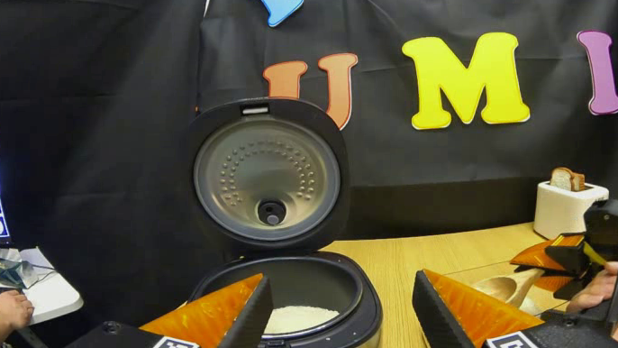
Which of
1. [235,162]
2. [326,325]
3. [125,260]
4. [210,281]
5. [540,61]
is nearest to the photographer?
[326,325]

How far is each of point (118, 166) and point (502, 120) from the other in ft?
3.698

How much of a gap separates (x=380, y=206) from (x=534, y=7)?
82.2cm

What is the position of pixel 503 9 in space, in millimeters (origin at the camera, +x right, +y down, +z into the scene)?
(526, -519, 528)

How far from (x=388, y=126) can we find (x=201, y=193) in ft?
1.849

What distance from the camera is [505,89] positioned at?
583 millimetres

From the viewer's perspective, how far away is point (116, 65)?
714 mm

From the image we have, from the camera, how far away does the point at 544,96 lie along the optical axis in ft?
1.746

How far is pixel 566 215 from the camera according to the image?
433 millimetres

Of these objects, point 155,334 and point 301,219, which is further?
point 301,219

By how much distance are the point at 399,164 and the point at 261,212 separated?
0.499 m

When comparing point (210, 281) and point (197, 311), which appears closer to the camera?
point (197, 311)

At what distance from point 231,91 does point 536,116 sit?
0.949 m

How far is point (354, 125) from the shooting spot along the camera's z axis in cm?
79.2

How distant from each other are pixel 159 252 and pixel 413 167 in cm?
87.5

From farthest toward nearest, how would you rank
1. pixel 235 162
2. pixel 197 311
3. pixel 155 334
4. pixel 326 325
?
pixel 235 162 > pixel 326 325 > pixel 197 311 > pixel 155 334

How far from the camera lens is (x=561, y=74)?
1.602 feet

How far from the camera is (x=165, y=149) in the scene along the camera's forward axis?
34.82 inches

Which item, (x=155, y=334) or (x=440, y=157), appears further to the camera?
(x=440, y=157)

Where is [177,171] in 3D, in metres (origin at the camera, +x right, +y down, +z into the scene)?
(-0.461, -0.003, 0.921)

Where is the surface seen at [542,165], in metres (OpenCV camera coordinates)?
(0.621, -0.015, 0.577)

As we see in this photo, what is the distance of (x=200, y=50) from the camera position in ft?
3.103

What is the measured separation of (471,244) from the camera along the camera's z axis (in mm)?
621
